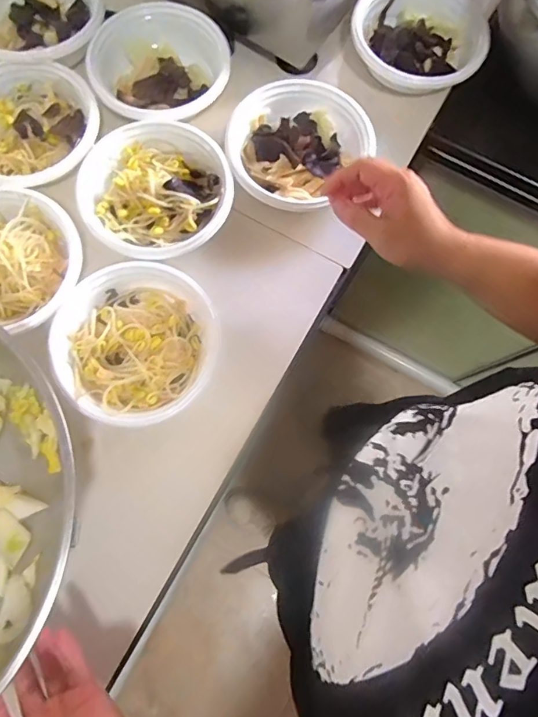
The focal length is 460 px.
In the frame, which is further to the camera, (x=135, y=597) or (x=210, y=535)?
(x=210, y=535)

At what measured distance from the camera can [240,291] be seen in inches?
20.42

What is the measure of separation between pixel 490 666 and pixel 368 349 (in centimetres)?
111.1

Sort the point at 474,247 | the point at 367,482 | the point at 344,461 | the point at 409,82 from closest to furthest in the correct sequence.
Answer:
the point at 367,482 < the point at 474,247 < the point at 409,82 < the point at 344,461

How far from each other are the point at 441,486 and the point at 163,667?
1.157m

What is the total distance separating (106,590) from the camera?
0.412 metres

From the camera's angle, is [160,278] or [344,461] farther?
[344,461]

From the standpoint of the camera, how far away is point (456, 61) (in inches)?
22.02

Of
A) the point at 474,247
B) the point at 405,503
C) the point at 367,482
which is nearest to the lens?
the point at 405,503

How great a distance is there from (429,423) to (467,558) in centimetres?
9.4

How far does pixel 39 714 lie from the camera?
33.5 cm

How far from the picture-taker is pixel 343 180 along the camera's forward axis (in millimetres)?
373

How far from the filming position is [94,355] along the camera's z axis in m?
0.426

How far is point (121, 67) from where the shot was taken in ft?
1.724

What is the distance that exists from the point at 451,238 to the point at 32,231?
39.7 cm

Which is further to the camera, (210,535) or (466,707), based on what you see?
(210,535)

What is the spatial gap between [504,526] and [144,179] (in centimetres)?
42.8

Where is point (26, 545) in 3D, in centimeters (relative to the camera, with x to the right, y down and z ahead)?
(-21.8, 16.8, 40.3)

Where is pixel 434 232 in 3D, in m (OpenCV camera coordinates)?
(0.126, -0.096, 0.350)

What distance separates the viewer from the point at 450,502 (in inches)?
8.84

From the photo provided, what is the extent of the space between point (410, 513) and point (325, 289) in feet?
1.018

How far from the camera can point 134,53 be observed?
52.3 centimetres

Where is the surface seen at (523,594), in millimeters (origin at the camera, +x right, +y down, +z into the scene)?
(98, 91, 182)
